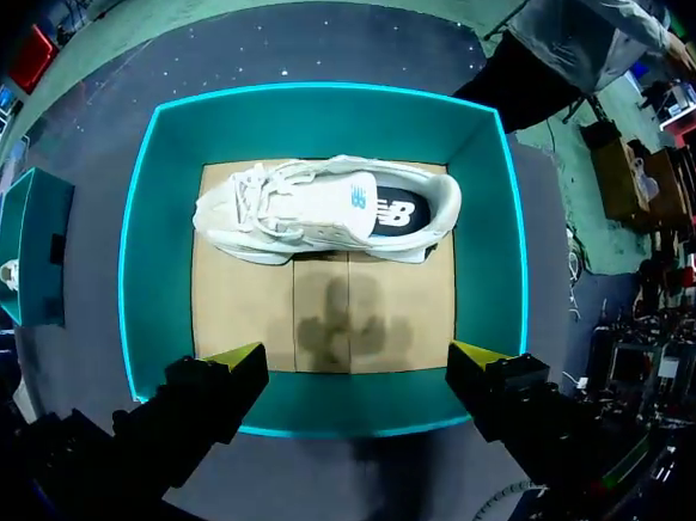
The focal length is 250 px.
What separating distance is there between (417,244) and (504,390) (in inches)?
6.98

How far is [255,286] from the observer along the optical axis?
0.30 meters

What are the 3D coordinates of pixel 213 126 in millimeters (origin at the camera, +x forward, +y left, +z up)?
(227, 153, 150)

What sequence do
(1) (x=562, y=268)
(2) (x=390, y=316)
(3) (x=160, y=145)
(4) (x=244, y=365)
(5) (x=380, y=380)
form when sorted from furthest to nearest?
(1) (x=562, y=268), (2) (x=390, y=316), (5) (x=380, y=380), (3) (x=160, y=145), (4) (x=244, y=365)

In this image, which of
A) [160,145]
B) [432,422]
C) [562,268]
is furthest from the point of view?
[562,268]

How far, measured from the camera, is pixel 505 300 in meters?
0.21

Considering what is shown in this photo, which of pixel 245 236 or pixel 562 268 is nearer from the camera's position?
pixel 245 236

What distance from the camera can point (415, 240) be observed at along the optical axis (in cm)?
22.6

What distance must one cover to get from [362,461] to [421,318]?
0.785ft

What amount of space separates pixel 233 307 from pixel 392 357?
211 mm

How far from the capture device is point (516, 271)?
0.638 ft

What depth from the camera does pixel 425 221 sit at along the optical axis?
0.28 meters

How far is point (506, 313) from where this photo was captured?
206mm

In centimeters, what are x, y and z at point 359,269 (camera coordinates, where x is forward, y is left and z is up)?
(31.1, -1.4, -1.1)

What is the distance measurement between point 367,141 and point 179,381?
295mm

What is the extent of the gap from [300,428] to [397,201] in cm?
24.6

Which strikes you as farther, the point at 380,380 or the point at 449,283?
the point at 449,283

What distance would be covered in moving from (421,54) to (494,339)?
1421 millimetres

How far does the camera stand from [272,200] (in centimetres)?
23.1

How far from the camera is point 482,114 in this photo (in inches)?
8.16

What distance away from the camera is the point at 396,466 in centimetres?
29.1

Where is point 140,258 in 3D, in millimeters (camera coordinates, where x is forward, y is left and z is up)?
(187, 203, 1)
